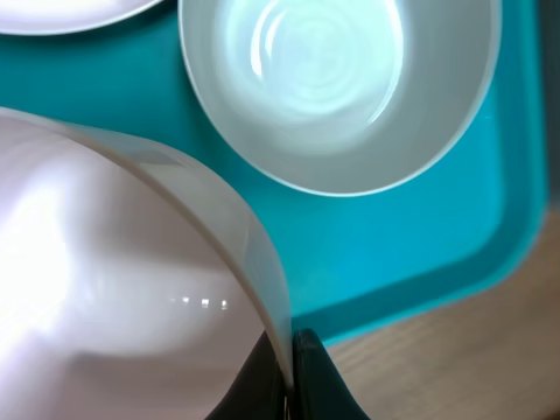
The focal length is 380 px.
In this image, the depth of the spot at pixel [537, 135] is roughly 0.193 metres.
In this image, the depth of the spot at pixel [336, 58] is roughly 0.175 metres.
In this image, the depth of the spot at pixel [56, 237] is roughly 0.131 metres.
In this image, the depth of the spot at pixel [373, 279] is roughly 0.209 metres.
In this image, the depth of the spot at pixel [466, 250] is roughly 0.216 metres.
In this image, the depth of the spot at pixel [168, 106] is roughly 0.172 metres.
